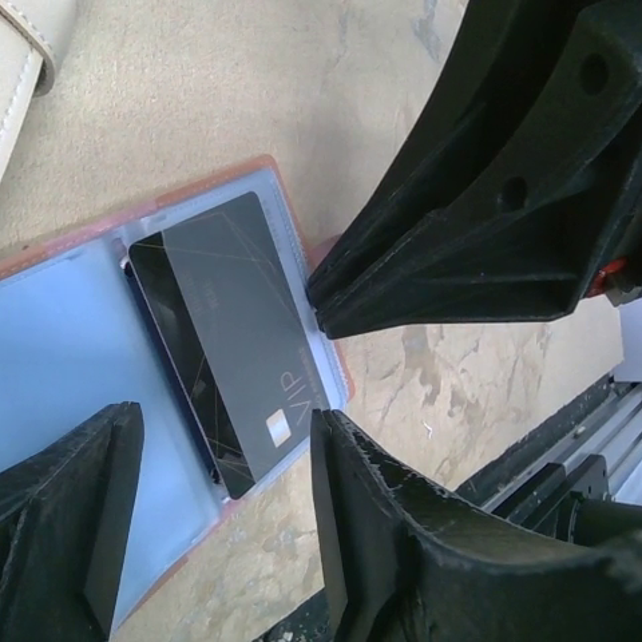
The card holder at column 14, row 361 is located 5.3 cm from the end effector's fingertips.
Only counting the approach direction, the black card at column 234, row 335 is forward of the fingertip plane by 3.8 cm.
